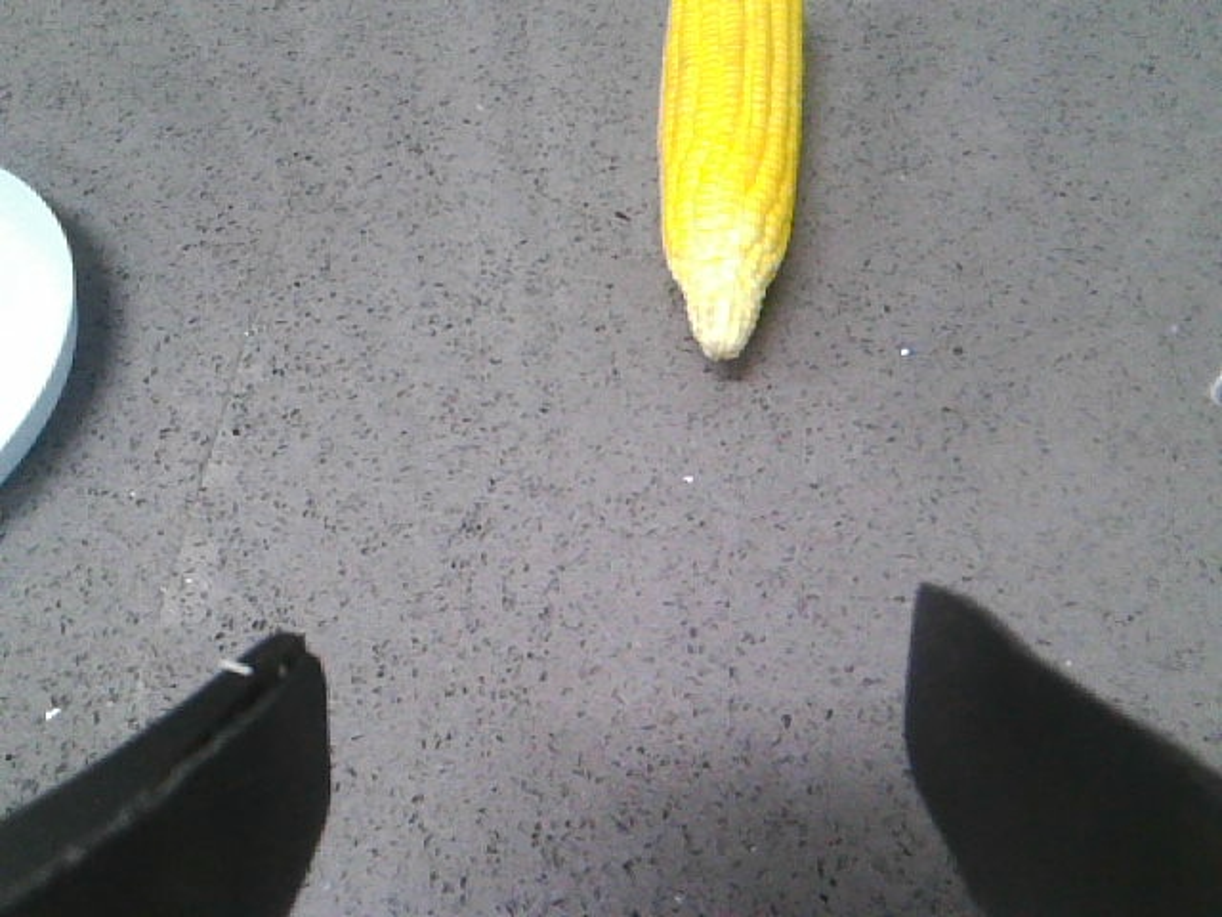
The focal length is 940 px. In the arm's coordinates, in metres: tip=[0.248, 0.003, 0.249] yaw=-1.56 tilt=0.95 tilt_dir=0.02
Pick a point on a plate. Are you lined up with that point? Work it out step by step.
Plate: pixel (35, 258)
Going straight down, the gripper lands at: (643, 879)
Gap right in the image ~ -0.196 m
Gap up in the image ~ 0.191 m
Image right, in the arm's axes = (cos(yaw), sin(yaw)) = (cos(-1.56), sin(-1.56)) = (0.011, -1.000)
Image up, in the arm's axes = (-sin(yaw), cos(yaw)) = (1.000, 0.011)
Move = gap right * image right + gap up * image up = -0.196 * (0.011, -1.000) + 0.191 * (1.000, 0.011) = (0.189, 0.198) m
Goal = tip + move = (0.248, 0.003) + (0.189, 0.198) = (0.437, 0.201) m
Distance to move = sqrt(0.189**2 + 0.198**2) = 0.274 m
Lined up (within 0.02 m)? 0.274 >= 0.02, so no
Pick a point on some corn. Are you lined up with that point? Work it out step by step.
Corn: pixel (732, 67)
Going straight down, the gripper lands at: (643, 879)
Gap right in the image ~ 0.041 m
Gap up in the image ~ 0.246 m
Image right, in the arm's axes = (cos(yaw), sin(yaw)) = (cos(-1.56), sin(-1.56)) = (0.011, -1.000)
Image up, in the arm's axes = (-sin(yaw), cos(yaw)) = (1.000, 0.011)
Move = gap right * image right + gap up * image up = 0.041 * (0.011, -1.000) + 0.246 * (1.000, 0.011) = (0.246, -0.038) m
Goal = tip + move = (0.248, 0.003) + (0.246, -0.038) = (0.494, -0.035) m
Distance to move = sqrt(0.246**2 + (-0.038)**2) = 0.249 m
Lined up (within 0.02 m)? 0.249 >= 0.02, so no
